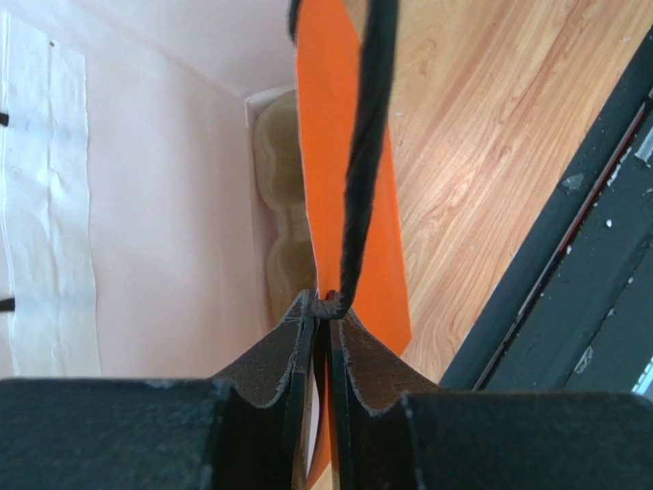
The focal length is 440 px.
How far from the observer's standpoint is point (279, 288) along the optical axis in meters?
0.387

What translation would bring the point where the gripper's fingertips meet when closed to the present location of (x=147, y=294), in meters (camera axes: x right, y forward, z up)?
(-0.125, 0.161, -0.014)

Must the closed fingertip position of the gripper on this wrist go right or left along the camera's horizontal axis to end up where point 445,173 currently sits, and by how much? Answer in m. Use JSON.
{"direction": "right", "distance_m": 0.112}

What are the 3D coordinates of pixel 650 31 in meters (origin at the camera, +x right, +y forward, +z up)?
(0.299, 0.407, 0.197)

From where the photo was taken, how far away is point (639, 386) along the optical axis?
0.406m

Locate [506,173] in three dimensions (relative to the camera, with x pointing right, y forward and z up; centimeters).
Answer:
(16.7, 41.1, 6.6)

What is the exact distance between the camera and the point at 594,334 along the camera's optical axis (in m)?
0.407

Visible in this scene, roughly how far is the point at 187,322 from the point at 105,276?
2.88 inches

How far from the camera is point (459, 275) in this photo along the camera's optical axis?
1.360 feet

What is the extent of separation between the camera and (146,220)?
31.8cm

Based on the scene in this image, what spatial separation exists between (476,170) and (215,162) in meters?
0.236

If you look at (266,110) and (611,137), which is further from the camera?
(611,137)

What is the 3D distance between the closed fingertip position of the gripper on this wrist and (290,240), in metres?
0.237

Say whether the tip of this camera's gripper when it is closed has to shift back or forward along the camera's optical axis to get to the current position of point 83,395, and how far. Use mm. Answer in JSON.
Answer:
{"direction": "back", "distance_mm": 116}

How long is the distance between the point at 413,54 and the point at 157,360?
1.123ft

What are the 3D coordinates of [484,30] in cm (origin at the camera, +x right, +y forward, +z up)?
(14.6, 40.9, 19.8)

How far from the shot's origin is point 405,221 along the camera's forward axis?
0.415m

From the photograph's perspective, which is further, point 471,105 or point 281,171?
point 471,105

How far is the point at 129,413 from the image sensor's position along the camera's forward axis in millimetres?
32

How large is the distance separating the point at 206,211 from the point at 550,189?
0.312 m

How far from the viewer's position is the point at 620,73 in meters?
0.407

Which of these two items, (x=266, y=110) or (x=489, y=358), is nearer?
(x=266, y=110)

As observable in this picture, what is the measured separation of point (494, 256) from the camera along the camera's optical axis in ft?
1.356

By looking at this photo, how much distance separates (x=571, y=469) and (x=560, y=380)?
1.454 ft

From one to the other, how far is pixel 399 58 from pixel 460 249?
186mm
